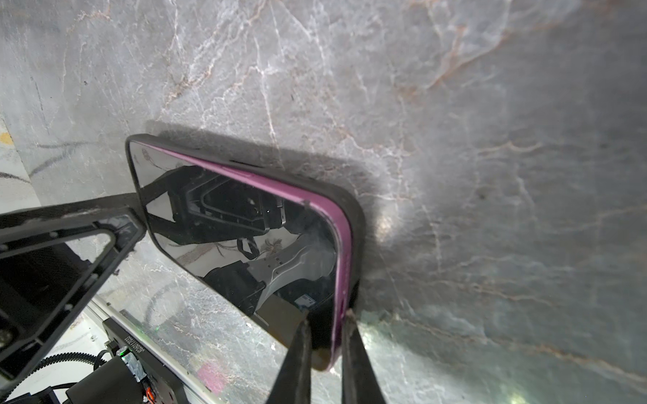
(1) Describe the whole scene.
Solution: A phone with a glossy, reflective screen and a pinkish-purple edge lies with a dark case on a grey marbled surface. Dark gripper fingers reach in from the bottom edge, close to one end of the phone. Black frame parts and some cables are visible on the left side.
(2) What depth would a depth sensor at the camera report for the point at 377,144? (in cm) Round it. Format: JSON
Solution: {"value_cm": 8}
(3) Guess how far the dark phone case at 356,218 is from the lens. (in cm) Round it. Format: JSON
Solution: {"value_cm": 9}
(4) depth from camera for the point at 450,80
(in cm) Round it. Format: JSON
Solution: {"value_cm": 6}
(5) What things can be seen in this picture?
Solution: A phone in a case, gripper parts, cables and a marbled surface
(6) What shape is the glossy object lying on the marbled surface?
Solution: A rectangle with rounded corners
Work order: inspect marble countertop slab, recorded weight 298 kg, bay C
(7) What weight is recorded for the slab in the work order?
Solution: 298 kg
